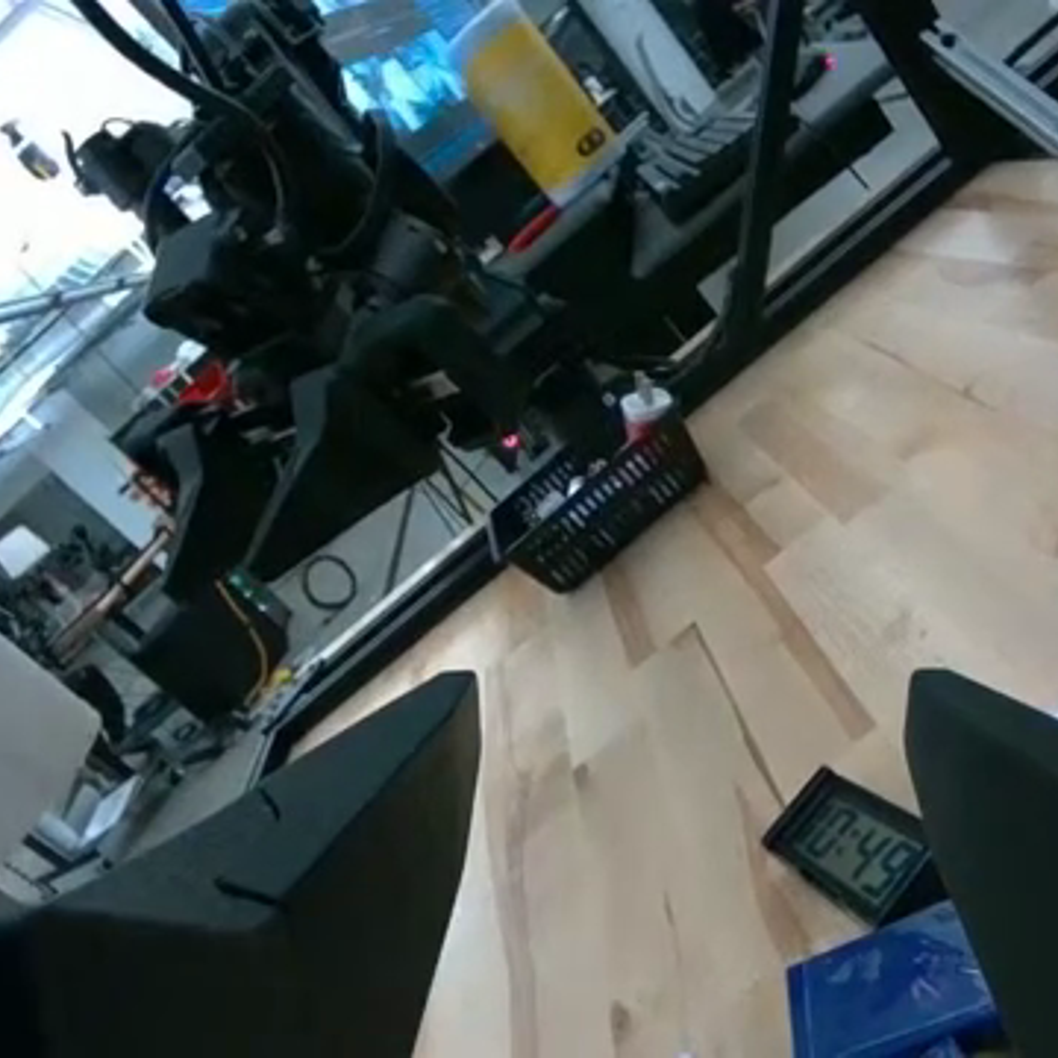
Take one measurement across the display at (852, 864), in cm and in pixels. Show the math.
Real size ~ 3.5 cm
Edges: (826, 898), (900, 806)
Size in the image = sqrt((900 - 826)**2 + (898 - 806)**2) = 118 px
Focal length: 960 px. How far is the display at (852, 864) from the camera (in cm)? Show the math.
Distance = focal length * real size / size in the image = 960 * 3.5 / 118 = 28.5 cm
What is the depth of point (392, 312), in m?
0.347
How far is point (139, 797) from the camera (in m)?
4.218
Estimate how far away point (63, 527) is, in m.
3.870
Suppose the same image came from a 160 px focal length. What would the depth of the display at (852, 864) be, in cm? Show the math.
Distance = focal length * real size / size in the image = 160 * 3.5 / 118 = 4.7 cm
